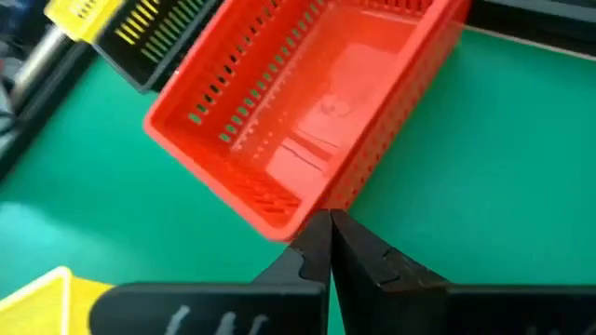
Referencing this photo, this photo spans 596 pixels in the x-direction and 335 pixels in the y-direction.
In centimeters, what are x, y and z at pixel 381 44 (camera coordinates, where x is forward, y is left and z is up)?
(16.9, -4.6, 7.0)

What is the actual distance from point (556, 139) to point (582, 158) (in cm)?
1.1

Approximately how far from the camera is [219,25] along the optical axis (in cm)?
16.0

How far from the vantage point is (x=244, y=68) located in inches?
7.08

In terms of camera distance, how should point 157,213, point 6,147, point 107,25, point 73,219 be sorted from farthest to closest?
point 6,147
point 73,219
point 107,25
point 157,213

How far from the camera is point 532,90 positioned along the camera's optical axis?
130 mm

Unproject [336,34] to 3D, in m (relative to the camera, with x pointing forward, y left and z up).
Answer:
(0.185, -0.023, 0.083)

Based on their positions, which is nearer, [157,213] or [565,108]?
[565,108]

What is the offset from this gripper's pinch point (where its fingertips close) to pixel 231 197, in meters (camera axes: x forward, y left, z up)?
(0.002, 0.036, 0.008)

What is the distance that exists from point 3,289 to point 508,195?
399 millimetres

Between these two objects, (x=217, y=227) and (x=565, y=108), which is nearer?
(x=565, y=108)

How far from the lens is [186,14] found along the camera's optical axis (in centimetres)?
26.1

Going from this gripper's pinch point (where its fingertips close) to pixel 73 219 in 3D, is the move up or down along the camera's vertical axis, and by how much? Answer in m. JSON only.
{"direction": "down", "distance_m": 0.025}

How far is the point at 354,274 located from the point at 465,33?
143 mm

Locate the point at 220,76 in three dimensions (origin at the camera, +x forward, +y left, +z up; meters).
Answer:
(0.172, 0.045, 0.053)

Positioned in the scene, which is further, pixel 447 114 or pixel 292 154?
pixel 292 154

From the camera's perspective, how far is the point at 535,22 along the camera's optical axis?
0.136 metres

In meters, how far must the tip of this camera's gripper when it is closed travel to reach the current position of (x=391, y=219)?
0.046

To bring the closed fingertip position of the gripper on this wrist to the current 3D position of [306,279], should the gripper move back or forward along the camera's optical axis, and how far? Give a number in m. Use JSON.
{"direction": "back", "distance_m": 0.051}

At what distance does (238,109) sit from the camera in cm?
18.7

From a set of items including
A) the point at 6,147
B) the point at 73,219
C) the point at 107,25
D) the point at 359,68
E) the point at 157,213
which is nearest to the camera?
the point at 359,68

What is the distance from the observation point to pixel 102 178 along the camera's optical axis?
25.8 cm

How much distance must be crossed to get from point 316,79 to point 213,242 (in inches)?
4.59

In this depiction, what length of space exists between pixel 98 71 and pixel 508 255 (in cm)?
39.2

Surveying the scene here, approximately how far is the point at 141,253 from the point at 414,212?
182 millimetres

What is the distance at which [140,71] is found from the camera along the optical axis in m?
0.216

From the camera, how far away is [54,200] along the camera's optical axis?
28.3 cm
